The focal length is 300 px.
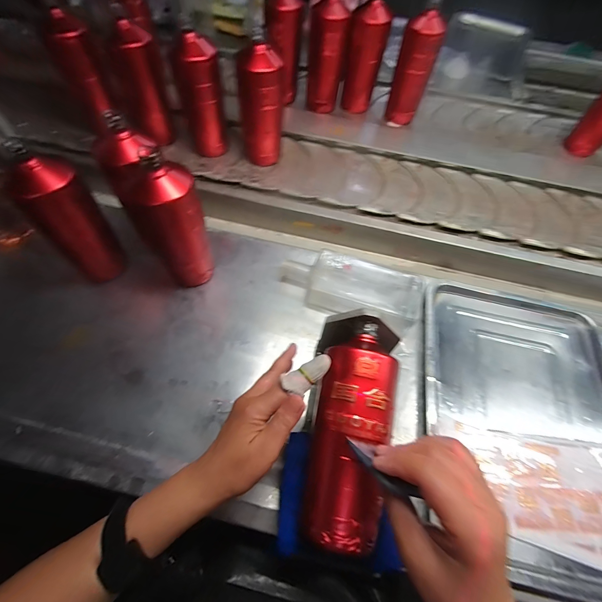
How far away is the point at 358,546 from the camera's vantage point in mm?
261

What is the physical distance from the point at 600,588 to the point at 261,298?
52.8cm

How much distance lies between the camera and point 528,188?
2.098ft

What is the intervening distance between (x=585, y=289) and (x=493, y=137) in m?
0.423

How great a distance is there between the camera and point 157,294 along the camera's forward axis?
1.621ft

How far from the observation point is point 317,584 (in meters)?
0.357

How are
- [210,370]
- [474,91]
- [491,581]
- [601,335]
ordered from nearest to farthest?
[491,581] < [210,370] < [601,335] < [474,91]

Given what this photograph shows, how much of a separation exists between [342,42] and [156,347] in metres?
0.715

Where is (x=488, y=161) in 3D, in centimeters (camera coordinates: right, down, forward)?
(42.7, -31.8, 68.9)

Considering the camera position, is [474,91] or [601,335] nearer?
[601,335]

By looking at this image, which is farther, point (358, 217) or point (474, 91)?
point (474, 91)

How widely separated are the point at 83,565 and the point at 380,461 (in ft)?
0.852

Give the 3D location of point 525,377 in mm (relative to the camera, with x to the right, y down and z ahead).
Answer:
(344, 119, 465)

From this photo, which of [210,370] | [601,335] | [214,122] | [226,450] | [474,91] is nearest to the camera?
[226,450]

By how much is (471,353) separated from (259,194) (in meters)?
0.468

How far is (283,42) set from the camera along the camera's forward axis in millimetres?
648

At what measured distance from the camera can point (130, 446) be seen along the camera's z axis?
37.2 cm

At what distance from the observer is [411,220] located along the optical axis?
22.68 inches

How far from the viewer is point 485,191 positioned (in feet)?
2.064

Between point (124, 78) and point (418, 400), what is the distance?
2.651 ft

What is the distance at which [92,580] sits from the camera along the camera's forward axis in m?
0.249

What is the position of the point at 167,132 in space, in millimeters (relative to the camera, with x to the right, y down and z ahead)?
(-292, -367, 652)

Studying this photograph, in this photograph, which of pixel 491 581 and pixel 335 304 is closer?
pixel 491 581
